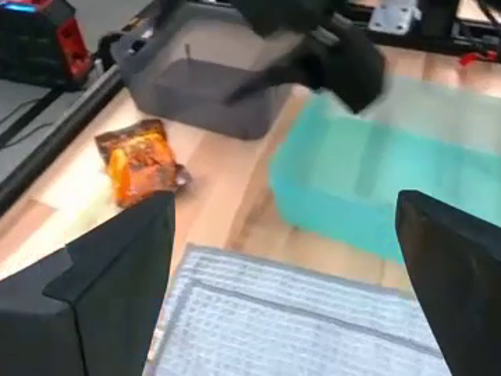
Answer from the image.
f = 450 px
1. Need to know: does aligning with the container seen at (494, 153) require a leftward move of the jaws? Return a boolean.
false
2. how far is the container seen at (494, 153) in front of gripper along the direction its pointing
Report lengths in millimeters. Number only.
340
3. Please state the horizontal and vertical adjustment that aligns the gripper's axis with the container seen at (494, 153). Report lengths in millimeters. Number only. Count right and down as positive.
(251, 130)
